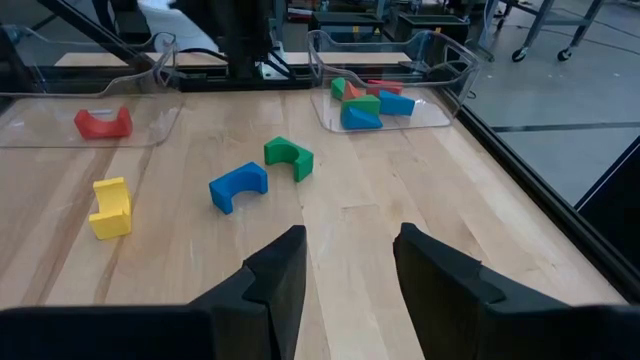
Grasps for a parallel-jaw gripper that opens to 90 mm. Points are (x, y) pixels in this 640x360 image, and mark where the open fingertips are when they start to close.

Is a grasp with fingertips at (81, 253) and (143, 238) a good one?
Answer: No

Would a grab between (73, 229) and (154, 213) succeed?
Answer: Yes

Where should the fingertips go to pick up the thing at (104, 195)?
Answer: [[88, 200], [136, 230]]

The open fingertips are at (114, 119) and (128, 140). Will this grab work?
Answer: Yes

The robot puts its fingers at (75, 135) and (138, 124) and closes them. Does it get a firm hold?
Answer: Yes

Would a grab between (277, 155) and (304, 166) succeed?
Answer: No

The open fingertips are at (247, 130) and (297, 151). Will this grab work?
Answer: No

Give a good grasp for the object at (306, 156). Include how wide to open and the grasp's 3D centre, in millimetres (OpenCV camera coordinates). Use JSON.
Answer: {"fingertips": [[256, 163], [319, 162]], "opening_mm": 82, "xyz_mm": [-45, -24, 430]}

